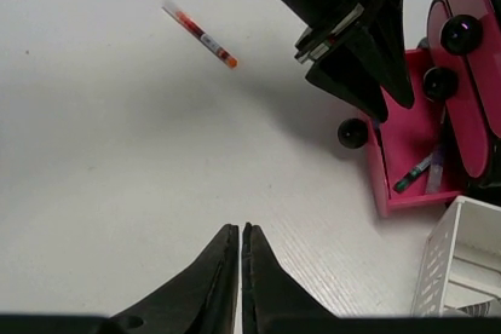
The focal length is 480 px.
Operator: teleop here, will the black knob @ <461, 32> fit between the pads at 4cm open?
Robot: Yes.
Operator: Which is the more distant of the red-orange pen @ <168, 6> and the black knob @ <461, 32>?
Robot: The red-orange pen.
